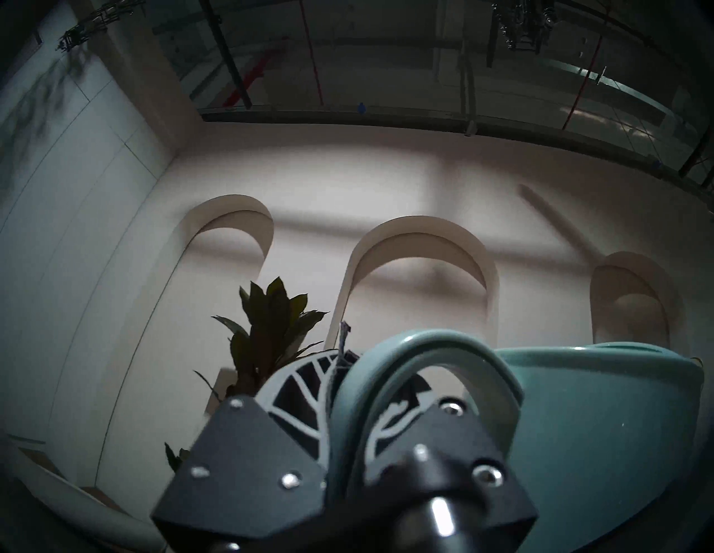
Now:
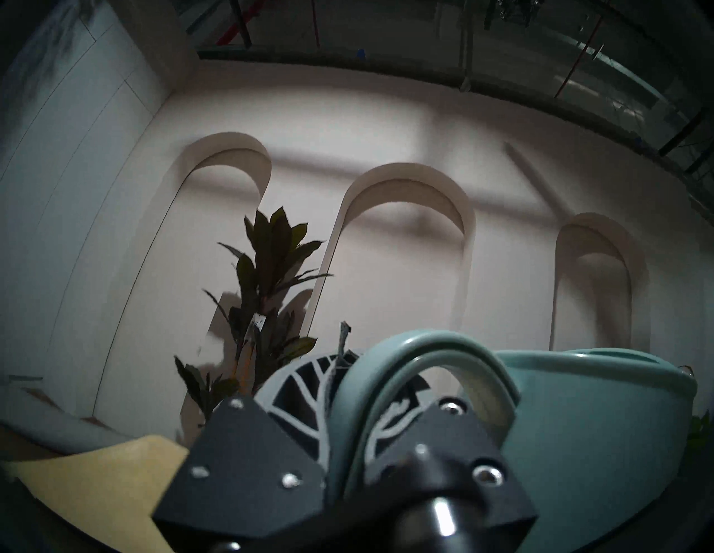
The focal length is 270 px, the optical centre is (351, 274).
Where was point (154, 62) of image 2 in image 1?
[155, 125]
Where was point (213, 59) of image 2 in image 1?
[217, 121]
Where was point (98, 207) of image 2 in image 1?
[100, 272]
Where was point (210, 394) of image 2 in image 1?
hidden
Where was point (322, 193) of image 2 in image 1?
[326, 254]
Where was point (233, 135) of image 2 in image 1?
[235, 197]
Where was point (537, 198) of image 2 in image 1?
[562, 242]
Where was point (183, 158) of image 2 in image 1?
[187, 222]
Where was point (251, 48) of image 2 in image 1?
[252, 108]
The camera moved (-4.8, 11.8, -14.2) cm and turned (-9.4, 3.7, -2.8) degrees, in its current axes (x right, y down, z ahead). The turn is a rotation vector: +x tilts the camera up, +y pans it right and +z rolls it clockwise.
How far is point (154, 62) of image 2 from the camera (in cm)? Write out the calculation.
Match in image 1: (155, 125)
Lens distortion: too large to triangulate
Depth by eye: about 164.3 cm
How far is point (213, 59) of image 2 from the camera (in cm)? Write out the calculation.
Match in image 1: (217, 121)
Lens distortion: too large to triangulate
Depth by eye: about 204.3 cm
